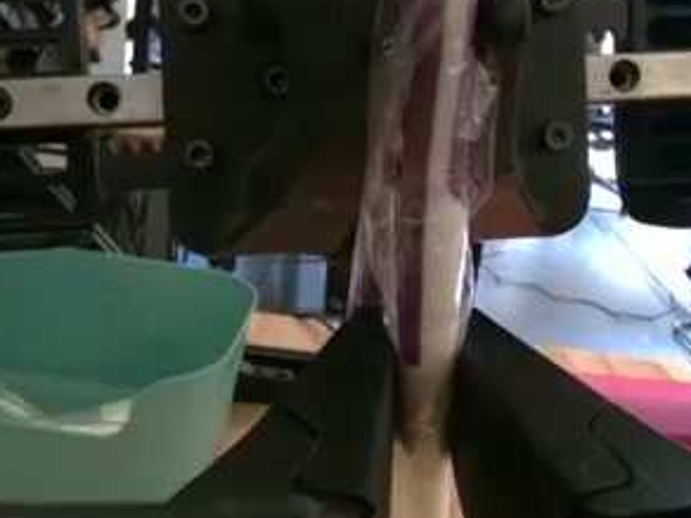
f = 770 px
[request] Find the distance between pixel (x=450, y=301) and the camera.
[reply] Approx. 92 millimetres
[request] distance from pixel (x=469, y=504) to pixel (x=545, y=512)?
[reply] Approx. 25 millimetres
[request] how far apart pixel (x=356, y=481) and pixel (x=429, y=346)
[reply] Approx. 32 millimetres
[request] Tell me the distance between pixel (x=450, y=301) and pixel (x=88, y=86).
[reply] Approx. 88 millimetres
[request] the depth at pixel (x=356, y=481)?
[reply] Approx. 63 millimetres
